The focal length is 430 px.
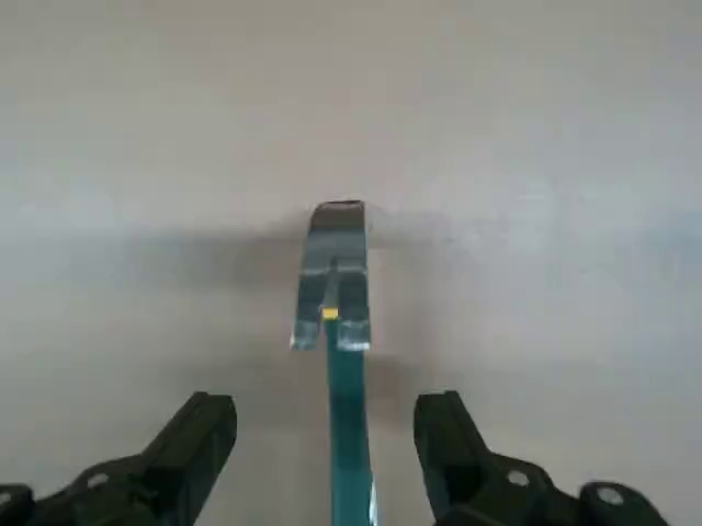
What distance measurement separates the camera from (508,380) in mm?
219

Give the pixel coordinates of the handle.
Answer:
(350,437)

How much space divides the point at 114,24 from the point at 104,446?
229 mm

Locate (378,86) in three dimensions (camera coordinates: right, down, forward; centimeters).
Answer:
(1.3, -9.3, 21.6)

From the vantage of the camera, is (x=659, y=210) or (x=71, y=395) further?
(x=71, y=395)

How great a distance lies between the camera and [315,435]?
225mm

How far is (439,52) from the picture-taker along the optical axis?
213 mm

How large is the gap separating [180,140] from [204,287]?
7.9cm

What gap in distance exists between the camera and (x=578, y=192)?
21.3 centimetres

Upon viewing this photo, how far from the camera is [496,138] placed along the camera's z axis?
21.4 centimetres

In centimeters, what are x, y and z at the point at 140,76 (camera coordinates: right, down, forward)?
(-11.3, -10.2, 22.3)

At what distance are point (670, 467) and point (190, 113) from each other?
31.0 centimetres

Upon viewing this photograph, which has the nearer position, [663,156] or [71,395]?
[663,156]

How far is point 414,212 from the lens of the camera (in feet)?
0.714

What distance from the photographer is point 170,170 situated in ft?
0.736

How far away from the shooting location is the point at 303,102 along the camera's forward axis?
219 millimetres

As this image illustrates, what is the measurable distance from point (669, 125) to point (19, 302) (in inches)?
13.98
